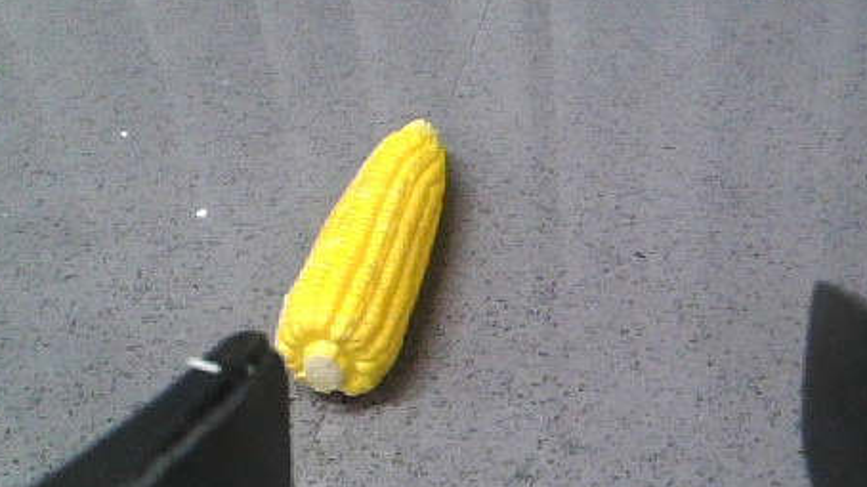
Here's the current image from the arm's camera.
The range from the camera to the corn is 36.3 cm.
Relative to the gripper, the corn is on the left.
